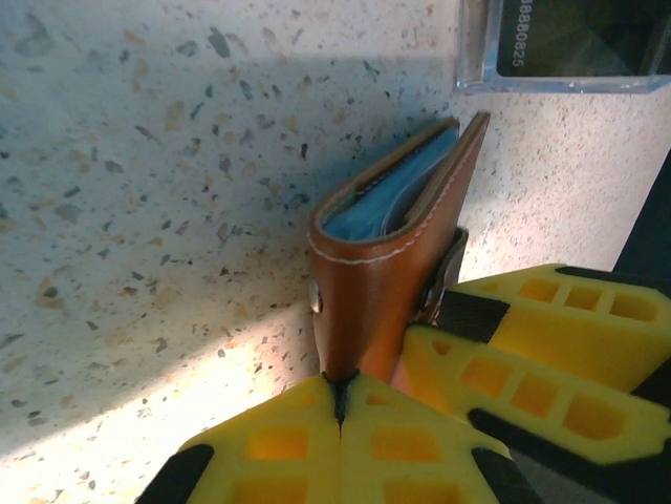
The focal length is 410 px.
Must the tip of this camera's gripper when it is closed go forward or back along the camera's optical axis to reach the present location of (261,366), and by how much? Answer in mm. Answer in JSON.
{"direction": "forward", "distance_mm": 20}

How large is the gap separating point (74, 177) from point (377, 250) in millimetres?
50

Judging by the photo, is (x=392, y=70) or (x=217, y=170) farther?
(x=392, y=70)

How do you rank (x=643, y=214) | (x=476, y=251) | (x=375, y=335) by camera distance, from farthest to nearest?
(x=643, y=214)
(x=476, y=251)
(x=375, y=335)

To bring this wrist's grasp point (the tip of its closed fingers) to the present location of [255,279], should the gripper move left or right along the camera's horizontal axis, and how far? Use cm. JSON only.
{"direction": "left", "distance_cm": 2.1}

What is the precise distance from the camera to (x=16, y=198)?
0.06 m

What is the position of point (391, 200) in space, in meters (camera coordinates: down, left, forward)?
(-0.011, -0.012, 0.088)

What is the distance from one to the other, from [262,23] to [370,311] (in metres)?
0.06

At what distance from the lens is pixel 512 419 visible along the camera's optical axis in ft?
0.28

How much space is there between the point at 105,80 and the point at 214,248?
0.04 meters

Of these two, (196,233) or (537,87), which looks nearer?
(196,233)

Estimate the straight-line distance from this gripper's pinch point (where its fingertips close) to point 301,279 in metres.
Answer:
0.03

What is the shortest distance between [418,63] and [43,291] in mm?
100

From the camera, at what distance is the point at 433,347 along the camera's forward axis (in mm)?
111

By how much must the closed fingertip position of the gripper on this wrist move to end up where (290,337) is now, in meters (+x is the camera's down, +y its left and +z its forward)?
(-0.010, 0.014, 0.024)

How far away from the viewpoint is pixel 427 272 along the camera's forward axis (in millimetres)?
109

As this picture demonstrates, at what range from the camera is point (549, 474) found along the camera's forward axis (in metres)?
0.08

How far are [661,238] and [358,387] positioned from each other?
64.3 cm

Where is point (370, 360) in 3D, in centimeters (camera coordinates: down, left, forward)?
(2.5, -0.8, 9.4)

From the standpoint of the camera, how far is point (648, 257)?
22.22 inches

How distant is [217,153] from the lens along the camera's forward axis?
0.259 ft

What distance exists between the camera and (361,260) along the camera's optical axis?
7.1 centimetres

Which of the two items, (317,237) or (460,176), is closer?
(317,237)

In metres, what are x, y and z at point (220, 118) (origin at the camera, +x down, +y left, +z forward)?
(-0.025, 0.022, 0.076)

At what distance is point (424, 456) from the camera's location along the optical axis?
0.07 metres

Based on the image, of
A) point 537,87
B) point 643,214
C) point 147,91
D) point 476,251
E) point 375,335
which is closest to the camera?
point 147,91
